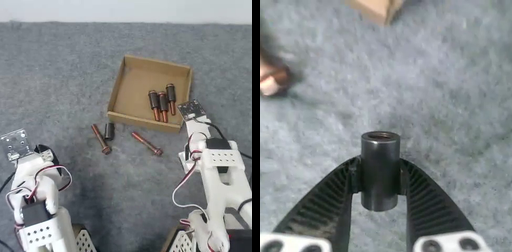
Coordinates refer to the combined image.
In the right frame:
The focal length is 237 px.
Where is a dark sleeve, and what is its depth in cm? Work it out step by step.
Pixel: (379, 169)
Endpoints: (380, 131), (381, 211)
Apparent size = √((381 − 380)² + (211 − 131)²) = 80 px
True size ≈ 3.8 cm
Depth = focal length × true size ÷ apparent size = 237 × 3.8 ÷ 80 = 11.3 cm
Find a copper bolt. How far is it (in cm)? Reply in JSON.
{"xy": [269, 81], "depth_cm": 11.3}
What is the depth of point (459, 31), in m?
0.12
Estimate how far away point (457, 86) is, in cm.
13.1
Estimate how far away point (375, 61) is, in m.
0.13
